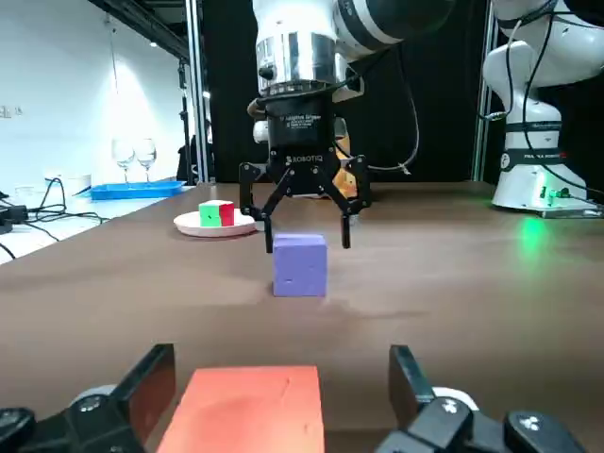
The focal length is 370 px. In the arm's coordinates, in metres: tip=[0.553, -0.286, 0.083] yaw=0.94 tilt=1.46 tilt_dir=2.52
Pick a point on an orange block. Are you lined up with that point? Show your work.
Orange block: at (246, 407)
Where the gripper would land, going straight down: (286, 399)
Error right in the picture ≈ -0.017 m
Error up in the picture ≈ -0.005 m
Picture right, in the arm's axes = (cos(yaw), sin(yaw)) = (cos(0.94), sin(0.94)) = (0.590, 0.808)
Picture up, in the arm's axes = (-sin(yaw), cos(yaw)) = (-0.808, 0.590)
Move = error right × picture right + error up × picture up = -0.017 × (0.590, 0.808) + (-0.005) × (-0.808, 0.590) = (-0.006, -0.017) m
New position = tip + move = (0.553, -0.286) + (-0.006, -0.017) = (0.547, -0.303) m
Distance to move = √((-0.006)² + (-0.017)²) = 0.018 m
Lined up (within 0.02 m)? 0.018 < 0.02, so yes
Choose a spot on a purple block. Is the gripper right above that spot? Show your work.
Purple block: at (300, 266)
Where the gripper would land, going straight down: (286, 399)
Error right in the picture ≈ -0.002 m
Error up in the picture ≈ 0.249 m
Picture right, in the arm's axes = (cos(yaw), sin(yaw)) = (cos(0.94), sin(0.94)) = (0.590, 0.808)
Picture up, in the arm's axes = (-sin(yaw), cos(yaw)) = (-0.808, 0.590)
Move = error right × picture right + error up × picture up = -0.002 × (0.590, 0.808) + 0.249 × (-0.808, 0.590) = (-0.202, 0.145) m
New position = tip + move = (0.553, -0.286) + (-0.202, 0.145) = (0.351, -0.141) m
Distance to move = √((-0.202)² + 0.145²) = 0.249 m
Lined up (within 0.02 m)? 0.249 ≥ 0.02, so no
